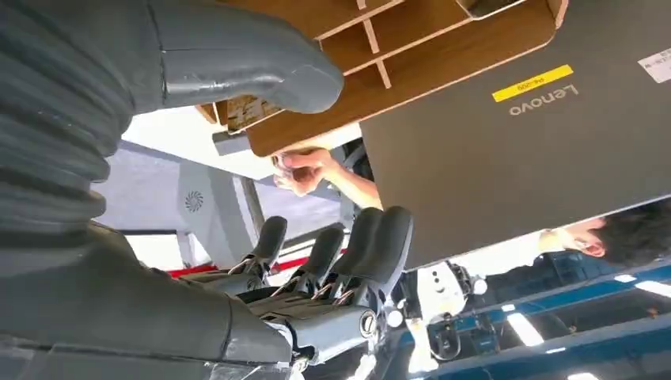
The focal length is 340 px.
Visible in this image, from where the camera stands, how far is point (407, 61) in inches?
8.50

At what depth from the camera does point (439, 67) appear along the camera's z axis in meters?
0.209

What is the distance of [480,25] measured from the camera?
20.7 cm

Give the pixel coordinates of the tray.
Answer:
[412,55]

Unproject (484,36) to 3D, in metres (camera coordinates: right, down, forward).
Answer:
(0.089, -0.094, 0.204)

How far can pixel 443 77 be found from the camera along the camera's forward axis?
20.6 cm

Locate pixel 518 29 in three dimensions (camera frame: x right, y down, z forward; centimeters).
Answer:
(10.7, -9.5, 19.8)

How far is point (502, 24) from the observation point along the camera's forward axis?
202 millimetres

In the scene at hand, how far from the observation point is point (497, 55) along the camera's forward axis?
0.199 metres

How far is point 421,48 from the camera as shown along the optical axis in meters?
0.215

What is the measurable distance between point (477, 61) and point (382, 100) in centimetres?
6.0

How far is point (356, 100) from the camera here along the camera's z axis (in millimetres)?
220
